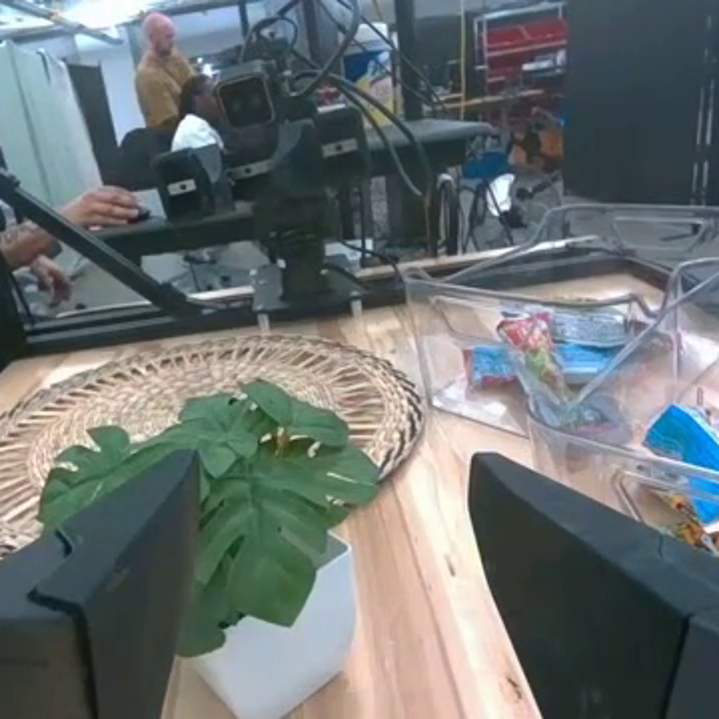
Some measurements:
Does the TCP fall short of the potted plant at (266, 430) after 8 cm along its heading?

Yep

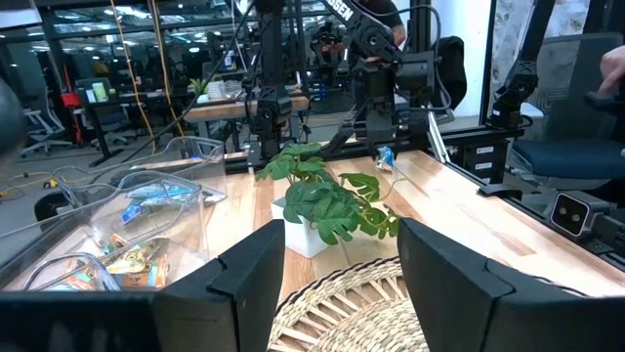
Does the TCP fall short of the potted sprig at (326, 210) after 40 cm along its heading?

Nope

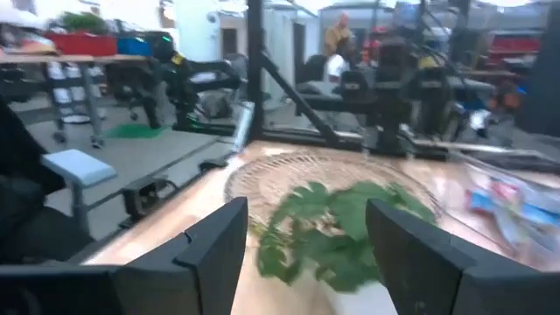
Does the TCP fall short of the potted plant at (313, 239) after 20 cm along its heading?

Nope

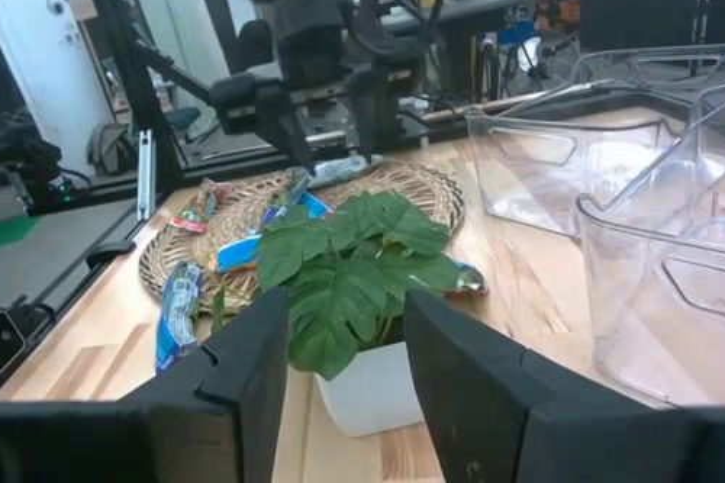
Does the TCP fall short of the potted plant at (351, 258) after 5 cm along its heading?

Yep

